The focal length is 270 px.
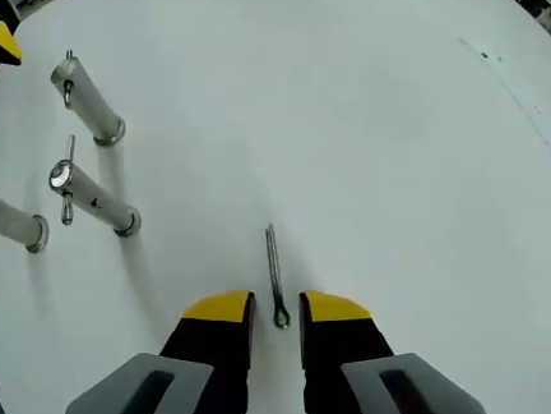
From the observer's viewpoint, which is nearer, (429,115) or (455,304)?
(455,304)

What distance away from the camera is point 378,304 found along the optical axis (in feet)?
0.420

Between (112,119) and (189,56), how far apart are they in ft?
0.273

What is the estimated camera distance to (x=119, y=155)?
0.495 ft

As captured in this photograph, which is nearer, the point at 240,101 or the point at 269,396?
the point at 269,396

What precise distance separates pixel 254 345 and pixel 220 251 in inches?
2.01

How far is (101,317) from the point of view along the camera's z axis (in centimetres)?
11.8

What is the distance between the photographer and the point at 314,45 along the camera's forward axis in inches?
7.50

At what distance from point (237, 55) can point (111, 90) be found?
0.105m

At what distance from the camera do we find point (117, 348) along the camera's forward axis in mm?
114

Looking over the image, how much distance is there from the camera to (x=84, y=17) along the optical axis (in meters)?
0.214

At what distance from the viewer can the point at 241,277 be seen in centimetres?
13.1

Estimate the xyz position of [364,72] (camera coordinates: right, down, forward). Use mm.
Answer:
(70, -101, 182)

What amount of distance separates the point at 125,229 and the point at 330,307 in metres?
0.109

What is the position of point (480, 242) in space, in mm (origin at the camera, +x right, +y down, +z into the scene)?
(134, 27, 140)

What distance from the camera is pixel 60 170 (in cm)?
7.8

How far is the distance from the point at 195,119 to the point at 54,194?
0.114 m

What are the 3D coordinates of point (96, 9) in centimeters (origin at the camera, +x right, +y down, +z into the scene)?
(-22.9, -24.4, 21.9)

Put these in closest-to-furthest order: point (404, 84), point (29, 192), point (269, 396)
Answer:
point (269, 396)
point (29, 192)
point (404, 84)

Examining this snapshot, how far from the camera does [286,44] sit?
0.190 meters

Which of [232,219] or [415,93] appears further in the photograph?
[415,93]

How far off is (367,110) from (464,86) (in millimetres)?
122

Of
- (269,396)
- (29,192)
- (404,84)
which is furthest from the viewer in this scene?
(404,84)
